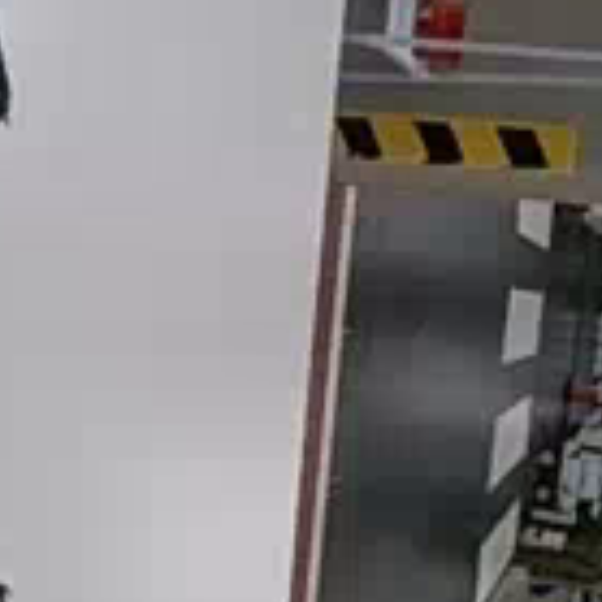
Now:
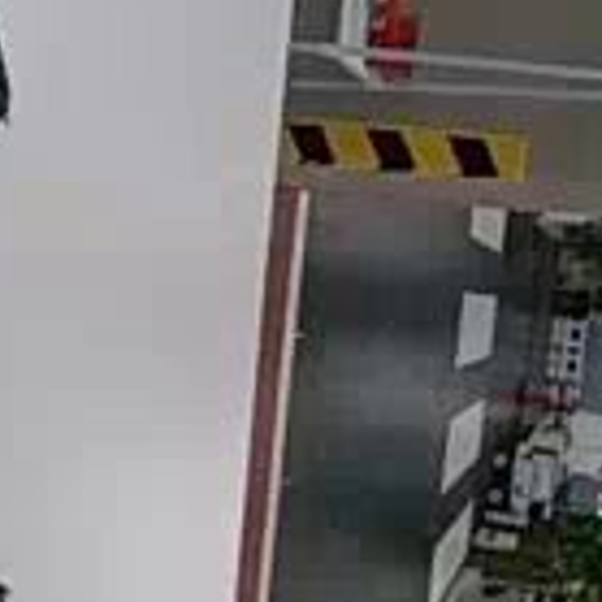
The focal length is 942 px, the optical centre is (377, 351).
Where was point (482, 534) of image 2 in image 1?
[530, 533]
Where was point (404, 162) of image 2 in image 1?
[452, 155]
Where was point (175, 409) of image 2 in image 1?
[229, 396]
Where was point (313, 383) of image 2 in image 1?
[360, 379]
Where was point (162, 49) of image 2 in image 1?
[215, 22]
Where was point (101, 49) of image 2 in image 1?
[153, 20]
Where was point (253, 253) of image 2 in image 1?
[307, 237]
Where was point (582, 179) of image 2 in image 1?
out of view
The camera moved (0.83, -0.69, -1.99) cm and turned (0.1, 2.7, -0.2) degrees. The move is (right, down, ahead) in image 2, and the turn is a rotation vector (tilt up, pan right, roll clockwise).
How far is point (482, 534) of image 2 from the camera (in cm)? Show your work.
Same point in image 1: (530, 533)
Lens distortion: small
Corrected for the turn = (530, 533) rotated by (-0.1, -2.7, 0.2) degrees = (484, 534)
Disparity in x = 484 - 482 = 2 px, too small to triangulate
Depth: about 921.9 cm
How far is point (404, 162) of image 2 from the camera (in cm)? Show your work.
Same point in image 1: (452, 155)
Lens distortion: small
Corrected for the turn = (452, 155) rotated by (-0.1, -2.7, 0.2) degrees = (408, 157)
Disparity in y = 157 - 162 = -5 px, too small to triangulate
Depth: about 214.0 cm
